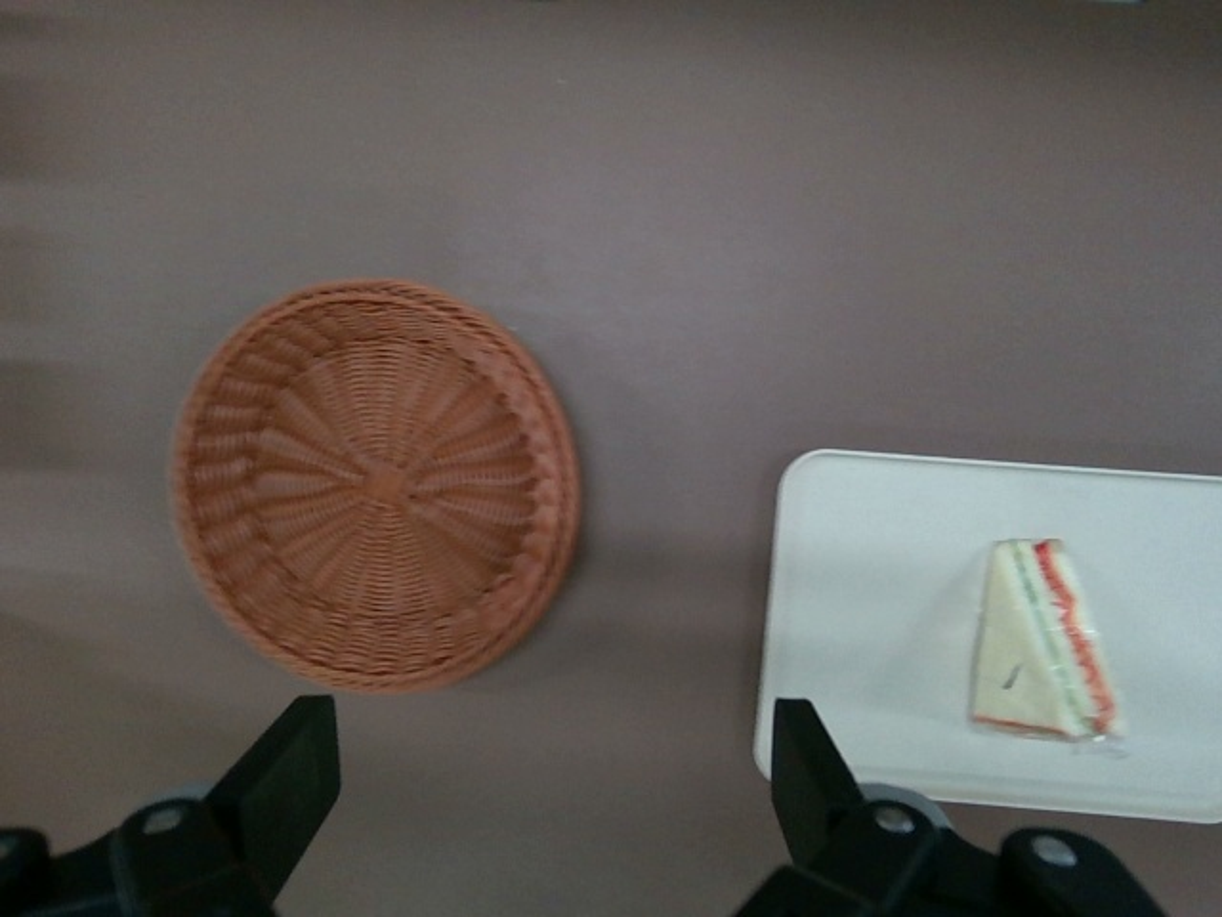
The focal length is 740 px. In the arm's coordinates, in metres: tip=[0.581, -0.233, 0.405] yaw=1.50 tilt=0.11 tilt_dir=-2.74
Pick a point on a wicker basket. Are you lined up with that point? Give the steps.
Wicker basket: at (375, 463)
Where the gripper would land: (624, 502)
Error right in the image ≈ -0.188 m
Error up in the image ≈ 0.032 m
Image right, in the arm's axes = (cos(yaw), sin(yaw)) = (cos(1.50), sin(1.50)) = (0.071, 0.997)
Image up, in the arm's axes = (-sin(yaw), cos(yaw)) = (-0.997, 0.071)
Move = error right * image right + error up * image up = -0.188 * (0.071, 0.997) + 0.032 * (-0.997, 0.071) = (-0.045, -0.185) m
Target = tip + move = (0.581, -0.233) + (-0.045, -0.185) = (0.536, -0.418) m
Length of the move = sqrt((-0.045)^2 + (-0.185)^2) = 0.190 m
Lined up (within 0.02 m)? 0.190 >= 0.02, so no
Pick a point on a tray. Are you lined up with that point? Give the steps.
Tray: at (884, 535)
Where the gripper would land: (624, 502)
Error right in the image ≈ 0.196 m
Error up in the image ≈ -0.026 m
Image right, in the arm's axes = (cos(yaw), sin(yaw)) = (cos(1.50), sin(1.50)) = (0.071, 0.997)
Image up, in the arm's axes = (-sin(yaw), cos(yaw)) = (-0.997, 0.071)
Move = error right * image right + error up * image up = 0.196 * (0.071, 0.997) + (-0.026) * (-0.997, 0.071) = (0.040, 0.194) m
Target = tip + move = (0.581, -0.233) + (0.040, 0.194) = (0.621, -0.039) m
Length of the move = sqrt(0.040^2 + 0.194^2) = 0.198 m
Lined up (within 0.02 m)? 0.198 >= 0.02, so no
